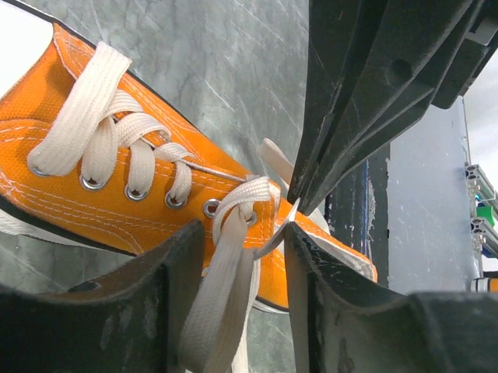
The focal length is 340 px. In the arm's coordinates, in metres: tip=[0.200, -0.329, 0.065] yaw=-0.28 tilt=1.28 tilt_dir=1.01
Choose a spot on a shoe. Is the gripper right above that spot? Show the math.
Shoe: at (22, 155)
Where the gripper would land: (243, 227)
Gap right in the picture ≈ -0.084 m
Gap up in the picture ≈ 0.016 m
Picture right, in the arm's axes = (cos(yaw), sin(yaw)) = (cos(-0.28), sin(-0.28)) = (0.961, -0.276)
Picture up, in the arm's axes = (-sin(yaw), cos(yaw)) = (0.276, 0.961)
Move = gap right × picture right + gap up × picture up = -0.084 × (0.961, -0.276) + 0.016 × (0.276, 0.961) = (-0.076, 0.039) m
New position = tip + move = (0.200, -0.329) + (-0.076, 0.039) = (0.124, -0.290) m
Length of the move = √((-0.076)² + 0.039²) = 0.085 m
Lined up (within 0.02 m)? 0.085 ≥ 0.02, so no
